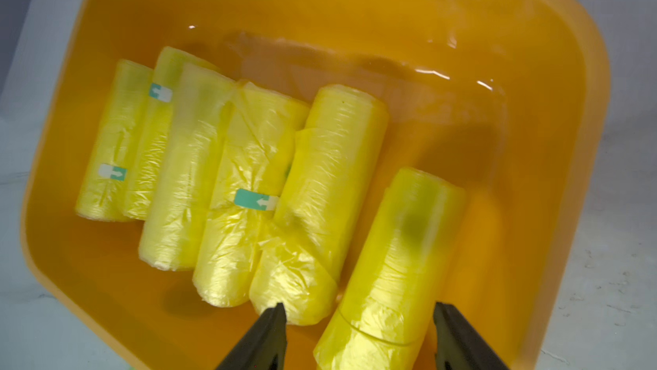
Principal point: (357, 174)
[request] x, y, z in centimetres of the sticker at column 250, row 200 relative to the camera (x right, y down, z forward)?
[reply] -6.9, 1.8, 17.0
